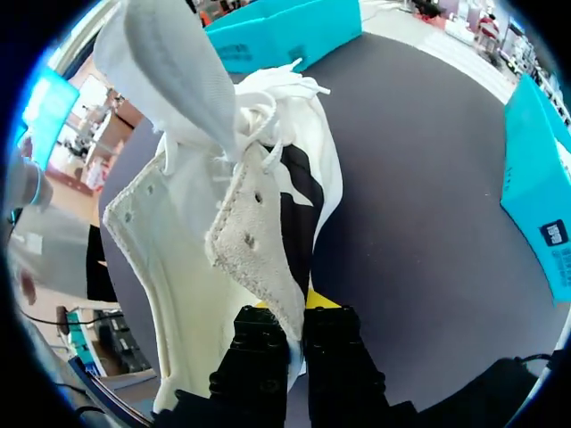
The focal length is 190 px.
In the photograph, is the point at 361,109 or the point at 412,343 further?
the point at 361,109

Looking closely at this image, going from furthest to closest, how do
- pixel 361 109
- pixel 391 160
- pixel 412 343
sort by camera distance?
pixel 361 109
pixel 391 160
pixel 412 343

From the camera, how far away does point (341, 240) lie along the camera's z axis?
0.199 meters

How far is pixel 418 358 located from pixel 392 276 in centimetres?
11.7

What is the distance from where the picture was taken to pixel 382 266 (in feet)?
0.597

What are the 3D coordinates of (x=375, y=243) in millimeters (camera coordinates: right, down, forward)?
(83, 26, 189)

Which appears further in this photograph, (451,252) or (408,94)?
(408,94)

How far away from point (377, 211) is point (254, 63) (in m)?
0.356

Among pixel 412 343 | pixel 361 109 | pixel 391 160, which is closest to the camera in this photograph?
pixel 412 343

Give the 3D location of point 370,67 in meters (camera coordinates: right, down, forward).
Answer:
(0.139, -0.291, 0.251)

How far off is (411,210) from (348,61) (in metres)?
0.315

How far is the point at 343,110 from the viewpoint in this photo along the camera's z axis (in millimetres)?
238

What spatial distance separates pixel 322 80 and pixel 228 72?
27.0 centimetres

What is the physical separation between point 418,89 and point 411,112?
7.7cm

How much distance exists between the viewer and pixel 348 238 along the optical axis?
198 millimetres

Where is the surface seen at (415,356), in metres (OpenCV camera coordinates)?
(0.137, 0.160, 0.143)

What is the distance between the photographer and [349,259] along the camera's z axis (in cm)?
19.3

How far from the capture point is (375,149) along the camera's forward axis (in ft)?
0.699

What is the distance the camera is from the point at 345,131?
228mm

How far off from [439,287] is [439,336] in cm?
6.4

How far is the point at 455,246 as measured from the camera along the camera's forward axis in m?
0.162

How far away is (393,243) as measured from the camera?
0.184 metres
